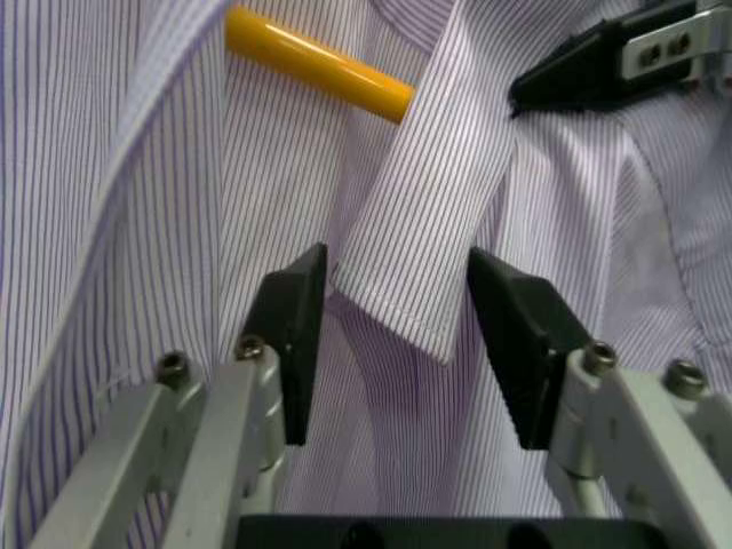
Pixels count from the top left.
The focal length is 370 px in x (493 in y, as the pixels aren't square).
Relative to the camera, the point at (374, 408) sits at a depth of 17 centimeters.
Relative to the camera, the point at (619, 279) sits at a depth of 17 centimeters.
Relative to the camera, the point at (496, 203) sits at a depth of 15 centimeters.
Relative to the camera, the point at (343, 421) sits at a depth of 17 centimeters.
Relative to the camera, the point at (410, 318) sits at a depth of 14 centimeters.
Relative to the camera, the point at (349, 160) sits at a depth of 16 centimeters.
